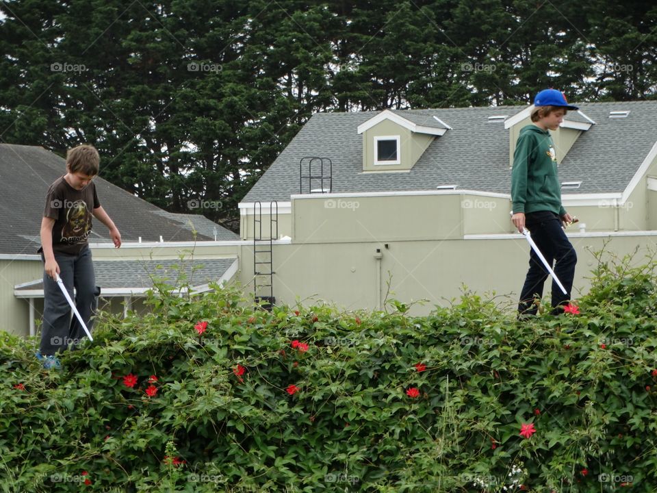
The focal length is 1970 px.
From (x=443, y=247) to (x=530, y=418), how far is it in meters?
35.0

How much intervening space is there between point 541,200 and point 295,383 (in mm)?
2783

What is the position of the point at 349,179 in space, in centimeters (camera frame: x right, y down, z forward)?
(63, -204, 5962)

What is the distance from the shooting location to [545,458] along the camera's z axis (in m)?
11.6

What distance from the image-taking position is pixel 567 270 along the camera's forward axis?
14.2 meters

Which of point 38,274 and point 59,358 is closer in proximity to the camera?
point 59,358

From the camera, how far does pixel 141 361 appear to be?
516 inches

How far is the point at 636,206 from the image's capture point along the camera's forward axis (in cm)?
5494

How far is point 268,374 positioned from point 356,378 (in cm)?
59

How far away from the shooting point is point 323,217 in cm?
4803

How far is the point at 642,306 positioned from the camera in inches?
493

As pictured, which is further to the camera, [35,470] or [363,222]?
[363,222]

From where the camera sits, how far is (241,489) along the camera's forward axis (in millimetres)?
11812

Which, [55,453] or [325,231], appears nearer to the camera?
[55,453]

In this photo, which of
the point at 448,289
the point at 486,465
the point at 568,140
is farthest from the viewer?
the point at 568,140

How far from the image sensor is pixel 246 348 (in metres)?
12.7

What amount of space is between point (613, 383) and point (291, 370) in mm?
2306

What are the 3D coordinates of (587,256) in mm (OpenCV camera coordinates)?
(5819, 223, 44250)

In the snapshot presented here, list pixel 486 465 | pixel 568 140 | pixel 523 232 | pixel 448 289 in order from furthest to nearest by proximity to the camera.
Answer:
1. pixel 568 140
2. pixel 448 289
3. pixel 523 232
4. pixel 486 465

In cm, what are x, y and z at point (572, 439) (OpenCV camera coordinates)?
(142, 112, 1145)

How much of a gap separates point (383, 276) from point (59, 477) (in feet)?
115

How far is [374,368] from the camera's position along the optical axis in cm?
1265

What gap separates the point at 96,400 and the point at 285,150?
173 ft
